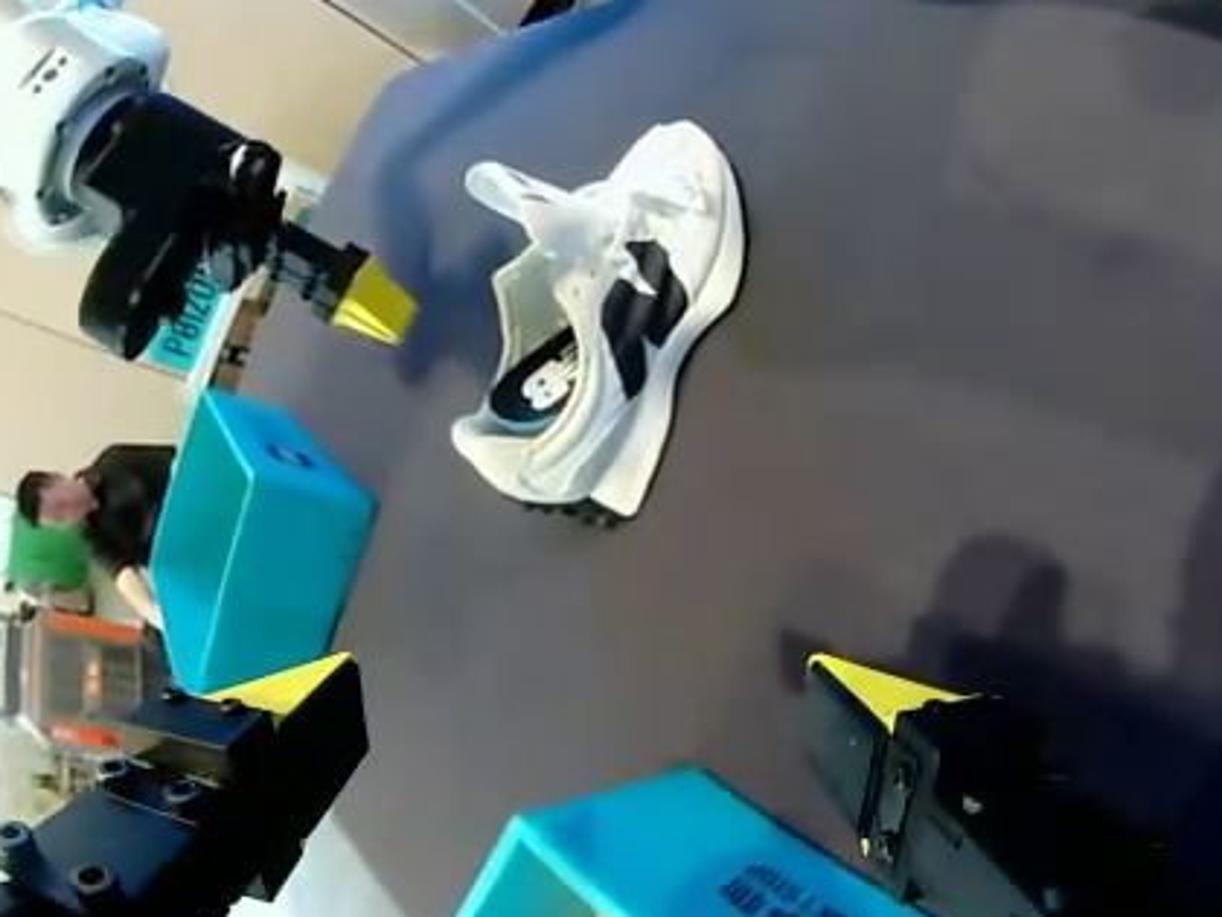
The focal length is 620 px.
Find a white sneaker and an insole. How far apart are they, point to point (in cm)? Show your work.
White sneaker: at (632, 266), depth ≈ 35.9 cm
Insole: at (528, 397), depth ≈ 37.2 cm
Difference in the image plane ≈ 10.1 cm
Depth difference = 37.2 - 35.9 = 1.3 cm
Distance = sqrt(difference in the image plane^2 + depth difference^2) = sqrt(10.1^2 + 1.3^2) = 10.2 cm
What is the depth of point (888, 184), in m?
0.34
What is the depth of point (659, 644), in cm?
36.3
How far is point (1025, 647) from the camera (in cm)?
22.9
